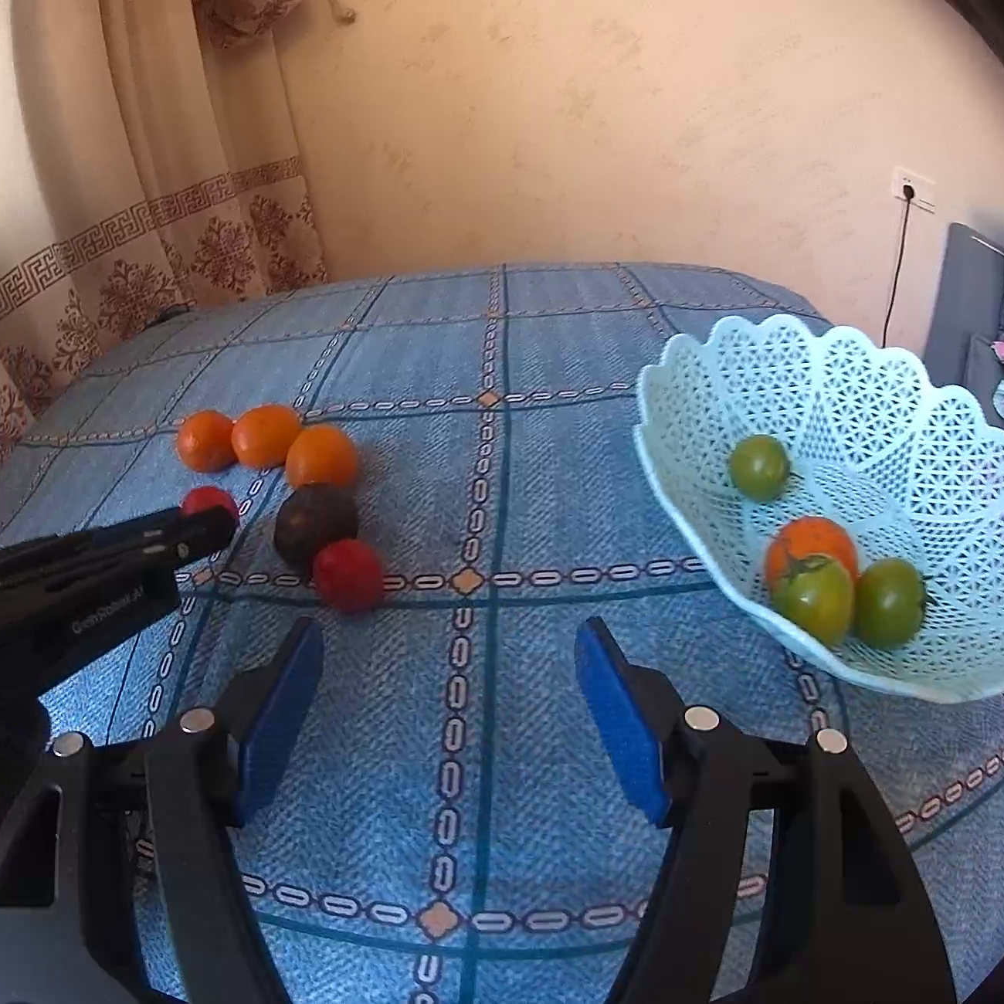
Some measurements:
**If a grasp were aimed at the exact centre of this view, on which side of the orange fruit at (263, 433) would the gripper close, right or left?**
Right.

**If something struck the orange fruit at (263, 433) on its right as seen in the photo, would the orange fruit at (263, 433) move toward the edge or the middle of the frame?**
The edge.

